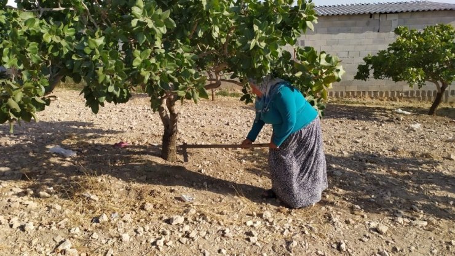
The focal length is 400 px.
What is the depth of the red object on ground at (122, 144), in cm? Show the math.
Opposite edges: (113, 144), (128, 144)
Actual span ≈ 18.8 cm
Apparent span = 128 - 113 = 15 px
Depth = focal length × actual span / apparent span = 400 × 18.8 / 15 = 501.3 cm
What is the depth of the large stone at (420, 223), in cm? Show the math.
Opposite edges: (411, 222), (427, 224)
Actual span ≈ 13.7 cm
Apparent span = √((427 - 411)² + (224 - 222)²) = 16 px
Depth = focal length × actual span / apparent span = 400 × 13.7 / 16 = 342.5 cm
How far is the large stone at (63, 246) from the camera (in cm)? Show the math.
Opposite edges: (56, 248), (71, 243)
Actual span ≈ 11.3 cm
Apparent span = √((71 - 56)² + (248 - 243)²) = 16 px
Depth = focal length × actual span / apparent span = 400 × 11.3 / 16 = 282.5 cm
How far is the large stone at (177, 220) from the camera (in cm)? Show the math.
Opposite edges: (169, 221), (184, 218)
Actual span ≈ 12.3 cm
Apparent span = √((184 - 169)² + (221 - 218)²) = 15 px
Depth = focal length × actual span / apparent span = 400 × 12.3 / 15 = 328.0 cm
